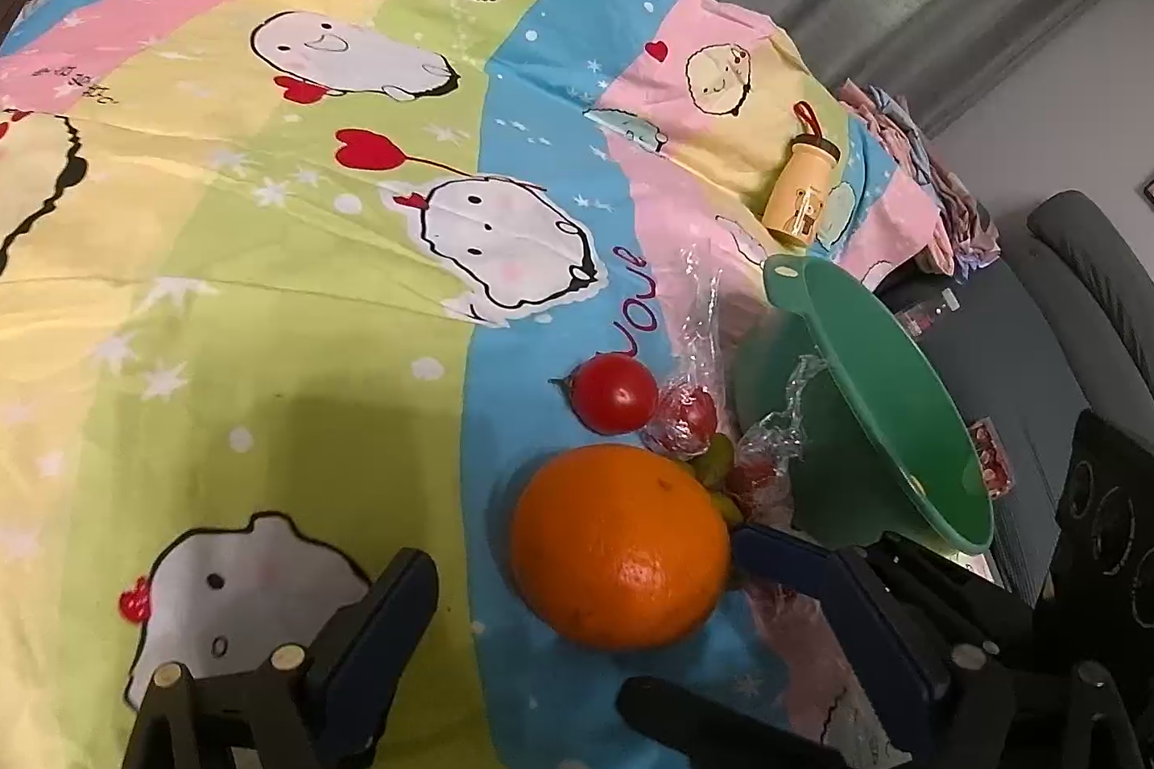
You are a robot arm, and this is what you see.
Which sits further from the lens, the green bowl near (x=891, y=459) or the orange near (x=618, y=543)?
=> The green bowl is further.
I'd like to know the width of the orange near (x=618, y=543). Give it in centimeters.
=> That'd be about 6.2 cm.
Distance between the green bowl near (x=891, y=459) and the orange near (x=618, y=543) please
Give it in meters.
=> Roughly 0.130 m.
